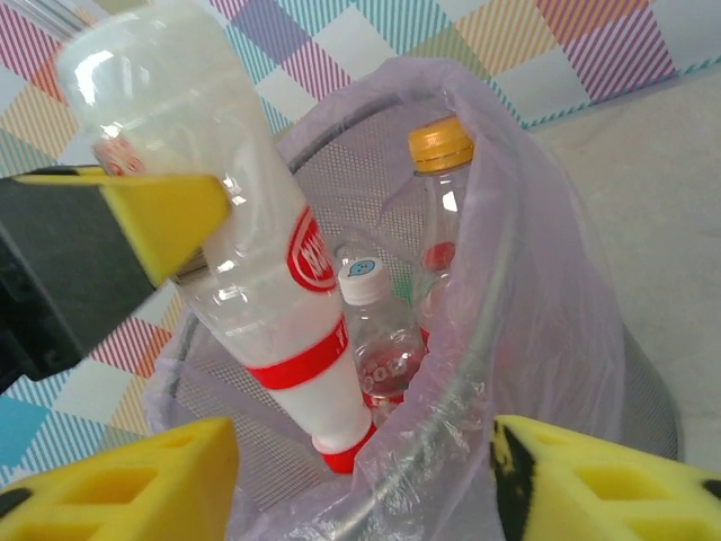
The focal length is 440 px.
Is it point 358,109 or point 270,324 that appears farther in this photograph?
point 358,109

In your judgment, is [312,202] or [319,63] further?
[319,63]

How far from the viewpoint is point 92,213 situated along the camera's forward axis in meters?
0.122

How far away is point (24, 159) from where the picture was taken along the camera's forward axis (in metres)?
0.671

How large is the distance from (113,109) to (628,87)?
0.569 m

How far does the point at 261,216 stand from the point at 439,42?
0.495 meters

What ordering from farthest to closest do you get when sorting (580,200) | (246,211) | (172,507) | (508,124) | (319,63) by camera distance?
1. (319,63)
2. (580,200)
3. (508,124)
4. (246,211)
5. (172,507)

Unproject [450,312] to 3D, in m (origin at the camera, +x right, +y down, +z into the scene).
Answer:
(0.029, 0.012, 0.134)

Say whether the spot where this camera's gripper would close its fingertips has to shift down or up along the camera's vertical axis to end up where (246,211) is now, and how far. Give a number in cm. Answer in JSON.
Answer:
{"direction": "up", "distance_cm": 5.5}

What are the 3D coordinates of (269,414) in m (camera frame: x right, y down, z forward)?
(-0.062, 0.103, 0.320)

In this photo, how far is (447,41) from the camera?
537 mm

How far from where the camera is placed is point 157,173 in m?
0.135

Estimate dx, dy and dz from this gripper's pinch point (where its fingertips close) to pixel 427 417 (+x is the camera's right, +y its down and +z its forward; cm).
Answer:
(1.9, 0.6, 3.2)

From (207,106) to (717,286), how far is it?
15.41 inches

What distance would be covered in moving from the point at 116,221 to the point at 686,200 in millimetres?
452

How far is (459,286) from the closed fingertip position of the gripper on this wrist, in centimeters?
6.0

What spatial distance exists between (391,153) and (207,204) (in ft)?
0.545

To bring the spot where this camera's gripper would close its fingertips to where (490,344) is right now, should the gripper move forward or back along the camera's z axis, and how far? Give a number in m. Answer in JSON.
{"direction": "forward", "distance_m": 0.031}

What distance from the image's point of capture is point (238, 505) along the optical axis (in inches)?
9.13

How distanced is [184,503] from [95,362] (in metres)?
0.761

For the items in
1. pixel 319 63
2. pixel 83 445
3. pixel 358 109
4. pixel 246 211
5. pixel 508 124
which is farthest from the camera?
pixel 83 445

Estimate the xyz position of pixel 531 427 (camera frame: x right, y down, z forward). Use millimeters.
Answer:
(33, 29, 82)

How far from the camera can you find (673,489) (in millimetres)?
61

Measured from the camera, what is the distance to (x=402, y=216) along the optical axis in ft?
1.044

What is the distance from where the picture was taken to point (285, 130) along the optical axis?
2.642 feet

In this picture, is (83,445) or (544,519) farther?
(83,445)

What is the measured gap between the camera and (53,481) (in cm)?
6.5
